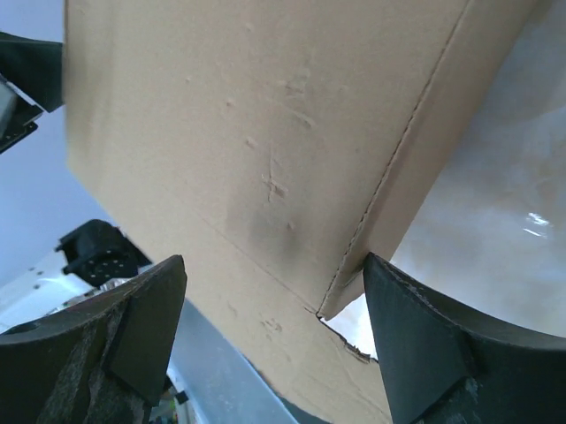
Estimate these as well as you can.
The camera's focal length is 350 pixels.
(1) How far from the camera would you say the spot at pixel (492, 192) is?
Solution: approximately 16.8 centimeters
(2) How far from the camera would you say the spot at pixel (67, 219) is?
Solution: approximately 75.3 centimeters
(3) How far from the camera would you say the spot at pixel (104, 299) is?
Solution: approximately 9.3 centimeters
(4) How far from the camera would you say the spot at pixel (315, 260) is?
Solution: approximately 14.3 centimeters
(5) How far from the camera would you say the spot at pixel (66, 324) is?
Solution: approximately 7.5 centimeters
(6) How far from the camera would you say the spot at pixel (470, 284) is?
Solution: approximately 19.1 centimeters
